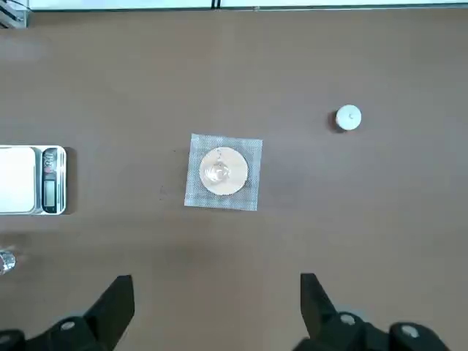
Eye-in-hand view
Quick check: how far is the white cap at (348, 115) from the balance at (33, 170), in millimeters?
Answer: 667 millimeters or so.
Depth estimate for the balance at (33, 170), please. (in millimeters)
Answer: It's roughly 590 millimeters from the lens.
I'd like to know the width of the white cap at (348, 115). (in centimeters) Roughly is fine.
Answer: 5 centimeters
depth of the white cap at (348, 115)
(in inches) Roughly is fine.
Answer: About 23 inches.
